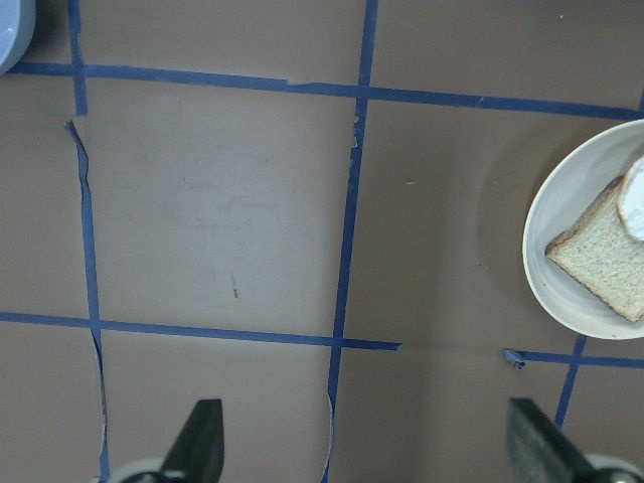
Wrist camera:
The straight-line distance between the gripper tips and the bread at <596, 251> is 34cm.
